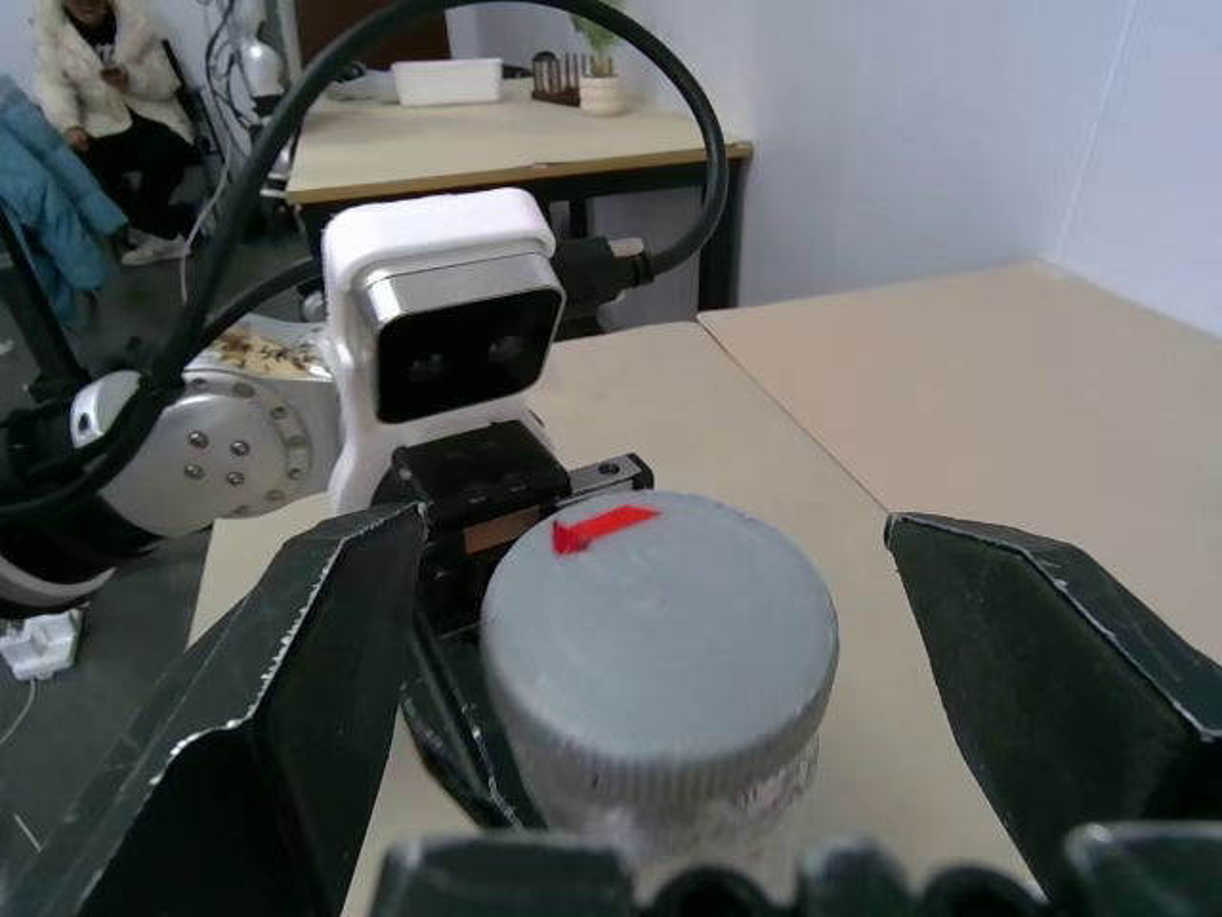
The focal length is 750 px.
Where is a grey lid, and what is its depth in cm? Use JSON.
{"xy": [659, 663], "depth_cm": 9.6}
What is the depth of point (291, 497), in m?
0.26
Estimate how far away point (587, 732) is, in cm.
9.0
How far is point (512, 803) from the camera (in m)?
0.12
